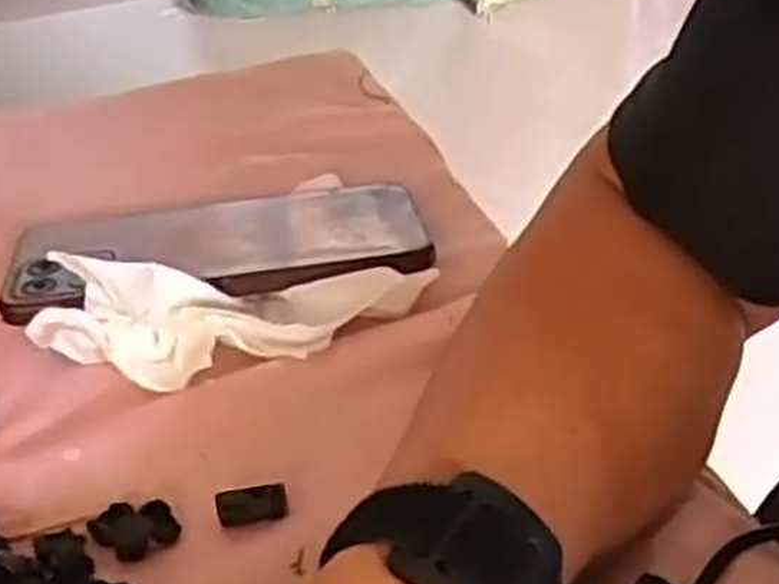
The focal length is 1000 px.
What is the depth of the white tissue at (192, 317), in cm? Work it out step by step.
Endpoints: (52, 258), (437, 274)
Actual size ≈ 13.7 cm
Size in pixels = √((437 - 52)² + (274 - 258)²) = 385 px
Distance = focal length · actual size / size in pixels = 1000 · 13.7 / 385 = 35.6 cm
